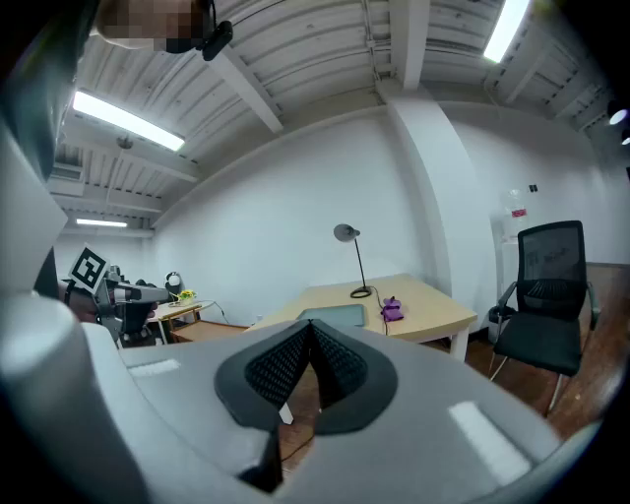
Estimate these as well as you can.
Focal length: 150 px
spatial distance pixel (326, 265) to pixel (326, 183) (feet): 2.6
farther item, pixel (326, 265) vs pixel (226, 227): pixel (226, 227)
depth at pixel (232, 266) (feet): 5.8
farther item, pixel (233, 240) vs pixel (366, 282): pixel (233, 240)
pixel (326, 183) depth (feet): 4.6
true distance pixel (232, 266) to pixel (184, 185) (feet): 6.7
